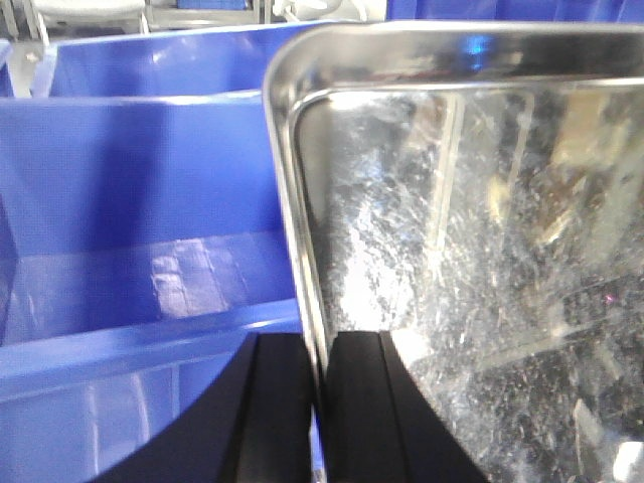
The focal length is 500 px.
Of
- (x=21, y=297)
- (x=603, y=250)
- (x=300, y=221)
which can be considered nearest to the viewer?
(x=300, y=221)

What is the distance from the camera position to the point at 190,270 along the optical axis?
542mm

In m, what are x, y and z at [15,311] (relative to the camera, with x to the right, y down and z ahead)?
(-0.277, 0.088, 0.476)

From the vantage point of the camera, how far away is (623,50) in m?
0.242

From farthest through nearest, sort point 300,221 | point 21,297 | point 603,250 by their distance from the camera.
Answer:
1. point 21,297
2. point 603,250
3. point 300,221

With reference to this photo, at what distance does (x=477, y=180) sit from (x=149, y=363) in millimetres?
173

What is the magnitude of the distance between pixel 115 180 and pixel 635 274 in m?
0.449

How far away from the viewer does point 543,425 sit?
15.5 cm

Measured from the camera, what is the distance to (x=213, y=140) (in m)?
0.515

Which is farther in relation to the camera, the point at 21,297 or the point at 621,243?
the point at 21,297

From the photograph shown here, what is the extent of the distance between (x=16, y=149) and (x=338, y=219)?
40.6 centimetres

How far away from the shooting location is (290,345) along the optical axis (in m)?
0.107

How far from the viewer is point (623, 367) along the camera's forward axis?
18.4 centimetres

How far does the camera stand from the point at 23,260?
0.515 metres

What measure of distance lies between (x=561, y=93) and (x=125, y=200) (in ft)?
1.387

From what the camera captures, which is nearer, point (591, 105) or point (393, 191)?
point (393, 191)

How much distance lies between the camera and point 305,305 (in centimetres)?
13.0

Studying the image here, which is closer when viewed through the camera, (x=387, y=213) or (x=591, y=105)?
(x=387, y=213)

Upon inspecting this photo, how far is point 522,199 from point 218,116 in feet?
1.182

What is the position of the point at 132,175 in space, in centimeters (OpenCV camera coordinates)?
(-17.9, -4.4, 50.9)

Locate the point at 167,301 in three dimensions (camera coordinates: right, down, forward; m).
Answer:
(-0.142, 0.084, 0.505)

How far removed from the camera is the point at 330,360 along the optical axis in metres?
0.103

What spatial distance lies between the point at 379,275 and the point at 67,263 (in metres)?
0.456
